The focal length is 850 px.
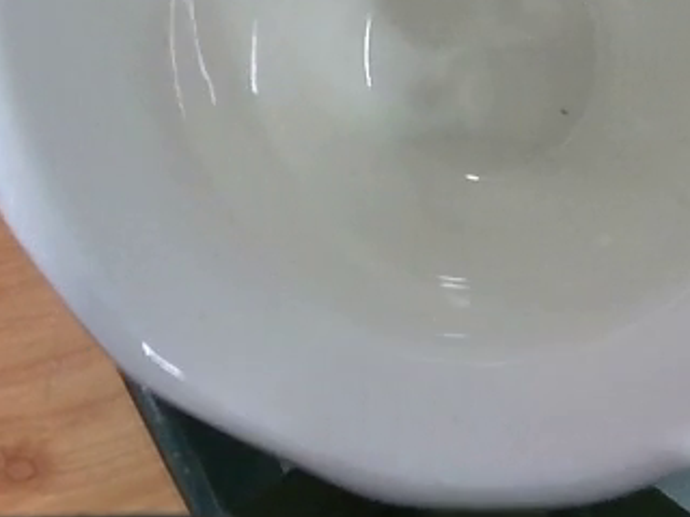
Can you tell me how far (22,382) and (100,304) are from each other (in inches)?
4.08

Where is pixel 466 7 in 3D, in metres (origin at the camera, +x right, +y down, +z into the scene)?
(0.022, -0.046, 0.154)

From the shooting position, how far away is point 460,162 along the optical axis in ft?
0.511

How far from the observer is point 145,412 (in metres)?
0.165

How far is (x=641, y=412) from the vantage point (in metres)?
0.088

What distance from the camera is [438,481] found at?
0.087m

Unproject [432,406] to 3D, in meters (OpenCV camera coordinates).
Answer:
(0.010, 0.017, 0.095)

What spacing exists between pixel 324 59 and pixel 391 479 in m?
0.087

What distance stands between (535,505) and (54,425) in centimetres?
12.8

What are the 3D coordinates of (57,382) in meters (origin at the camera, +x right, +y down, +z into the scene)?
(-0.059, 0.026, 0.185)

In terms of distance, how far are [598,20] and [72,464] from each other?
140mm

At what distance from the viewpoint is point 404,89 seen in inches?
6.26

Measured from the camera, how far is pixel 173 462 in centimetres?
16.5

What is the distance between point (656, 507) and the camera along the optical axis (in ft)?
0.267

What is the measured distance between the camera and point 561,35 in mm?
149

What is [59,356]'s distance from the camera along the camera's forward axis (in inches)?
7.27
